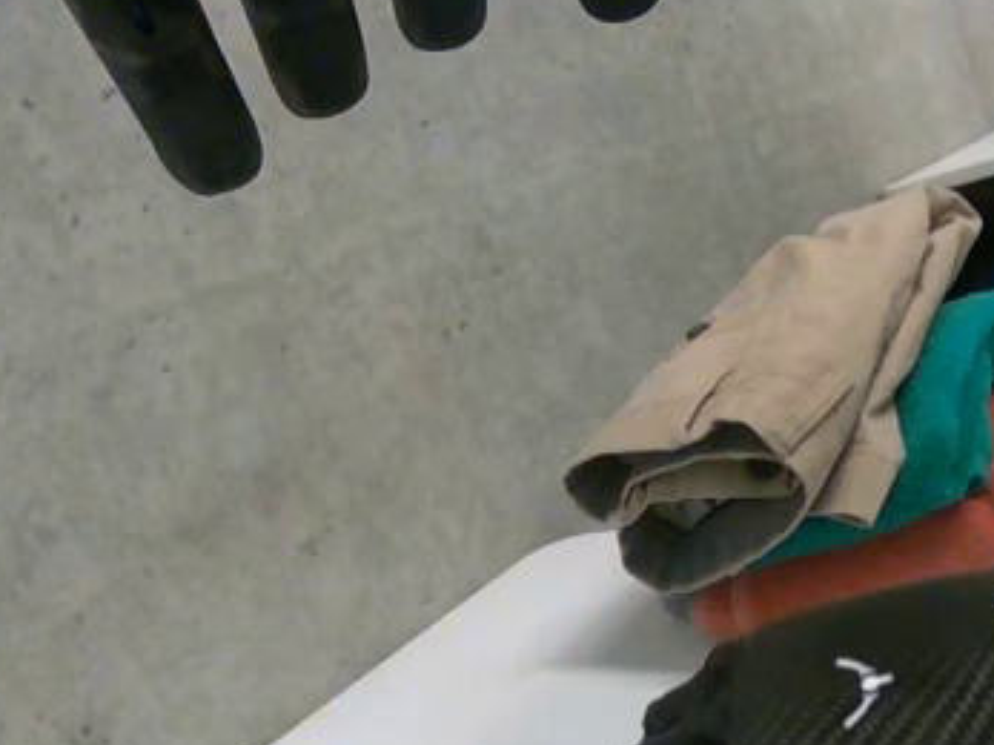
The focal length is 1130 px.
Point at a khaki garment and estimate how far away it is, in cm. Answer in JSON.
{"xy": [757, 431], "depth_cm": 51.9}
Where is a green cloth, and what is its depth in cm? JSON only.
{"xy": [975, 345], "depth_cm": 58.3}
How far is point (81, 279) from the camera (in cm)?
71.1
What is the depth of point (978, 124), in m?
2.261
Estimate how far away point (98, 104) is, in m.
0.737
